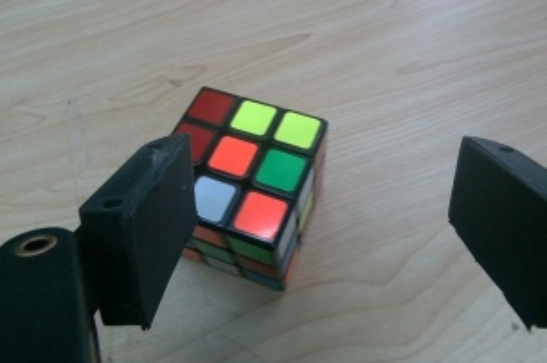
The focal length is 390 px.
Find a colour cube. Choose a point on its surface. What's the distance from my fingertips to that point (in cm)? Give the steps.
Where the fingertips would meet: at (323, 170), depth ≈ 11.2 cm
Colour cube: at (258, 142), depth ≈ 14.6 cm
Forward = object depth - fingertip depth = 14.6 - 11.2 = 3.4 cm
Right of the fingertips ≈ -2.1 cm
Down from the fingertips ≈ -0.8 cm
Distance = √(forward² + right² + down²) = √(3.4² + (-2.1)² + (-0.8)²) = 4.1 cm
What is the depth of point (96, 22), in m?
0.274
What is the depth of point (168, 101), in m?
0.232
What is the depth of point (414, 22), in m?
0.262
